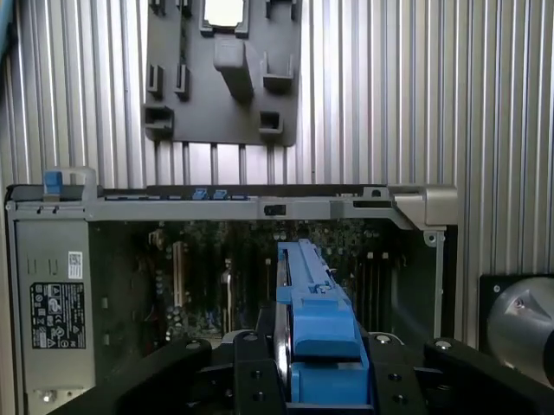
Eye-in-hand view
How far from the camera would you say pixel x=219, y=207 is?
roughly 30.8cm
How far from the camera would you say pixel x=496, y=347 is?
roughly 48.8cm
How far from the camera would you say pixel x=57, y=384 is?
roughly 32.4cm
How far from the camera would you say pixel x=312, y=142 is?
roughly 47.2cm
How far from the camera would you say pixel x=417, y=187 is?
roughly 33.2cm
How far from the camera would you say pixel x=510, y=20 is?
roughly 47.0cm
